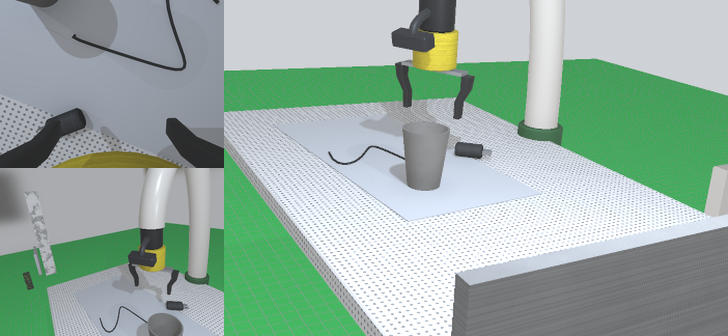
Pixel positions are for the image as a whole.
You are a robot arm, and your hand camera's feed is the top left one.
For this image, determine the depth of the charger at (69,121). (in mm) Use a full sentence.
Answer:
Along the camera's viewing axis, the charger at (69,121) is 184 mm out.
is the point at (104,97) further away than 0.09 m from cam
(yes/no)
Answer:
yes
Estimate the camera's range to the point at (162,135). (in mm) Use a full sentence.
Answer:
The range from the camera to the point at (162,135) is 218 mm.
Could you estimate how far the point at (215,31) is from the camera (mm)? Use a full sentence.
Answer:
The point at (215,31) lies at roughly 183 mm from the camera.
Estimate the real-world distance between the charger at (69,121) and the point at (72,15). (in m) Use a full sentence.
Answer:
As the crow flies, the charger at (69,121) to the point at (72,15) is 0.129 m.
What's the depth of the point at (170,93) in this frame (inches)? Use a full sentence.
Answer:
The estimated depth of the point at (170,93) from the camera is 8.0 in.
